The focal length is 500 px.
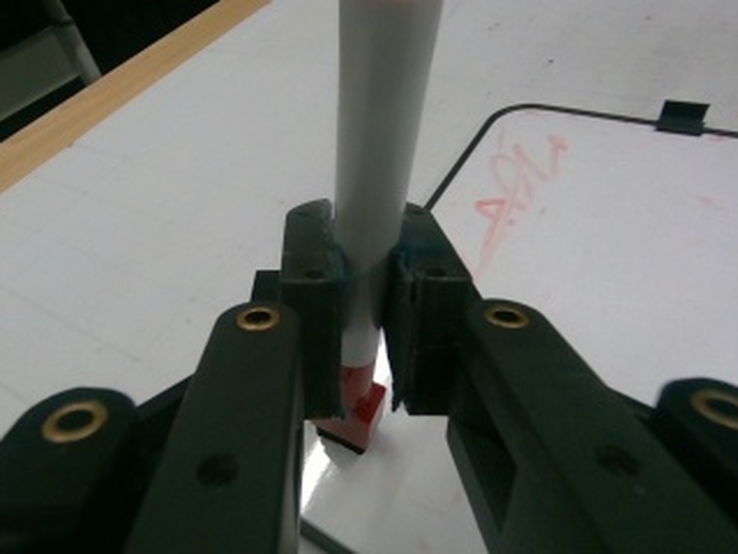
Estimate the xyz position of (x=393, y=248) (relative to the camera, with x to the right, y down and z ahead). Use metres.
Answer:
(0.004, -0.005, 0.092)

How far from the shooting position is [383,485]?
0.129 m

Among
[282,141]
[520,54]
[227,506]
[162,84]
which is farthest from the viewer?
[162,84]

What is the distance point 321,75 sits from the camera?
0.295 meters

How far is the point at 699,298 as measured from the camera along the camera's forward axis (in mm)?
158

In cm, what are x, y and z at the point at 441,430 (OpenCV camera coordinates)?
(1.9, 4.2, 13.8)

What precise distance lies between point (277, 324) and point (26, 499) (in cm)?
3.7

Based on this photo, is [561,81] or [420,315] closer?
[420,315]

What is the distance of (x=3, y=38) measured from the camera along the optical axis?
1264 mm

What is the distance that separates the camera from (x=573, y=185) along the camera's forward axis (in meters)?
0.198

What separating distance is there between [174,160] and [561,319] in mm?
198

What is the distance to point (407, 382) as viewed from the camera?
0.085m

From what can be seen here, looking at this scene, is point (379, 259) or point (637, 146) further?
point (637, 146)

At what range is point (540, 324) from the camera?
75 millimetres

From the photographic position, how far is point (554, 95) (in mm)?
250

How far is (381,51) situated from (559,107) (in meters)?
0.200

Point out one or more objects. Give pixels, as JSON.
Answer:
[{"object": "marker", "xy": [377, 139]}]

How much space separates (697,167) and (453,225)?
95 millimetres
